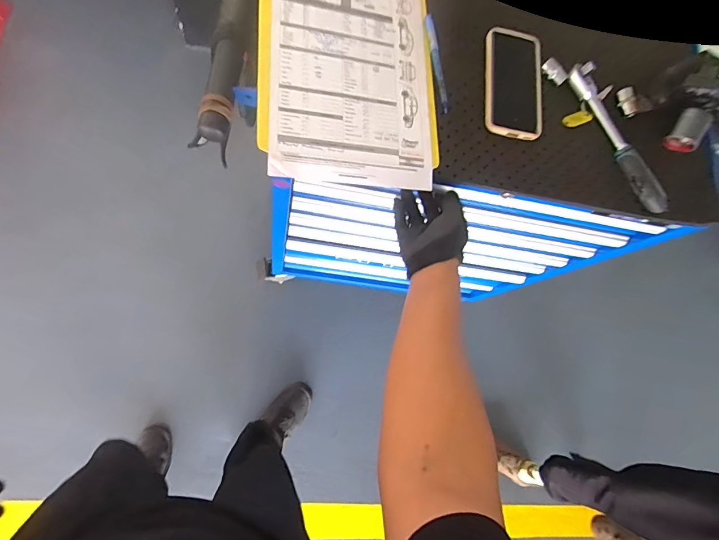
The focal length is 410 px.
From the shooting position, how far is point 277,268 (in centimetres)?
119.4

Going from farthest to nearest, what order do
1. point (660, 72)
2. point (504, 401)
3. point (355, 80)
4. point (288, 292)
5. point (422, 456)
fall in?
1. point (504, 401)
2. point (288, 292)
3. point (660, 72)
4. point (355, 80)
5. point (422, 456)

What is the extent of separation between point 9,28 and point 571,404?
92.47 inches

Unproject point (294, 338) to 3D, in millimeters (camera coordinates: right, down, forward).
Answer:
(-227, 241, 1422)

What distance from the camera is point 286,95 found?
1.629ft

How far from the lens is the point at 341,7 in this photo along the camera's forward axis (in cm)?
55.1

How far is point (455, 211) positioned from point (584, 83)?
0.293 m

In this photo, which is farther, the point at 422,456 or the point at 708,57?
the point at 708,57

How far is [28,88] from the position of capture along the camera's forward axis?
4.396ft

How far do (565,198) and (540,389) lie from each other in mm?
1216

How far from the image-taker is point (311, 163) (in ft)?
1.600

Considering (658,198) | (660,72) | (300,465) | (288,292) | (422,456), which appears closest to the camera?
(422,456)

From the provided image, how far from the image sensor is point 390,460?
349 millimetres

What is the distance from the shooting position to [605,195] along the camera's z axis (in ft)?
1.915

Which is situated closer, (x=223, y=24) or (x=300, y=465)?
(x=223, y=24)

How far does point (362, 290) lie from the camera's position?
4.555 ft

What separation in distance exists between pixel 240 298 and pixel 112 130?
2.355ft

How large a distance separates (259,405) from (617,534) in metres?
1.268

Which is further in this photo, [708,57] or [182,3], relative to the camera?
[182,3]

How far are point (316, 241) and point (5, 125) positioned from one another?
121.5cm

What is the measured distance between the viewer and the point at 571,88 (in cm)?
61.3

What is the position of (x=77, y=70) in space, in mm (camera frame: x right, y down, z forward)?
(-932, -659, 1341)

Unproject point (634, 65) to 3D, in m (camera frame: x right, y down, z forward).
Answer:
(0.469, -0.349, 0.692)
